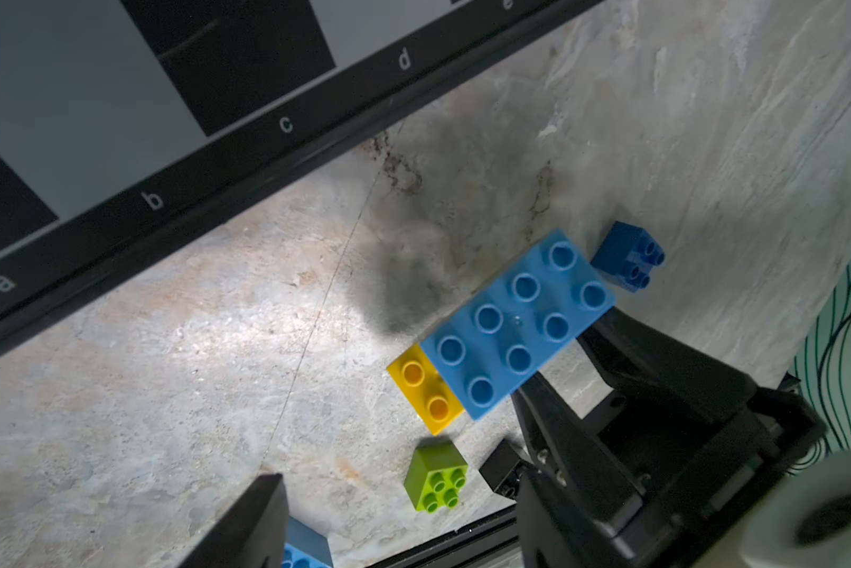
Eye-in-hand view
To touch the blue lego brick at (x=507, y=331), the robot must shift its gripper 4.1 centimeters right, 1.2 centimeters up and 5.3 centimeters forward.
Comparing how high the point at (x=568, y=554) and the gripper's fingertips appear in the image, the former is lower.
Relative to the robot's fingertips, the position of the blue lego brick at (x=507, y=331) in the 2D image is higher.
